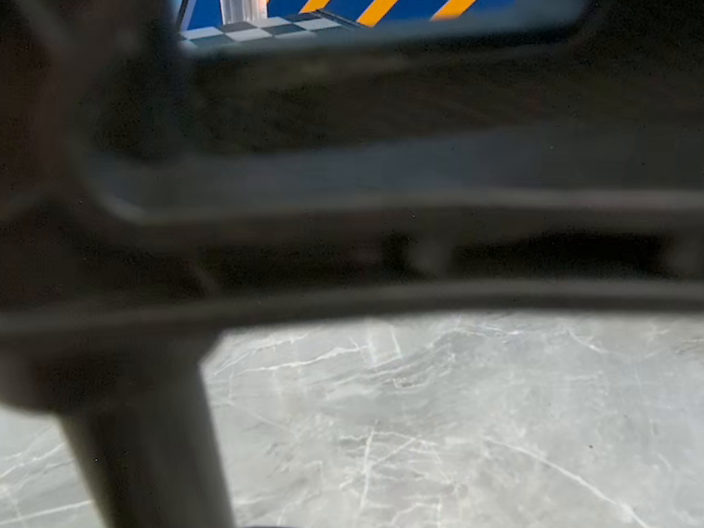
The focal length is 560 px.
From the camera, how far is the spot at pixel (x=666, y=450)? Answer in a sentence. From the lens, the spot at pixel (x=666, y=450) is about 21 cm away.
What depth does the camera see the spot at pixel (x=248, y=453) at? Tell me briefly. The spot at pixel (x=248, y=453) sits 20 cm from the camera.
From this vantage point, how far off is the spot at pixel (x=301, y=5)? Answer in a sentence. The scene depth at the spot at pixel (x=301, y=5) is 73 cm.
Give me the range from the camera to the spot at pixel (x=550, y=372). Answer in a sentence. The z-distance from the camera to the spot at pixel (x=550, y=372) is 24 cm.
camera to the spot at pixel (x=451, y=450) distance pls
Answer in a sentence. From the viewpoint of this photo, the spot at pixel (x=451, y=450) is 20 cm away.
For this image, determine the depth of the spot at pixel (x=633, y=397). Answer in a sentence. The spot at pixel (x=633, y=397) has a depth from the camera of 23 cm.
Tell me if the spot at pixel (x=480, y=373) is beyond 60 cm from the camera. nope
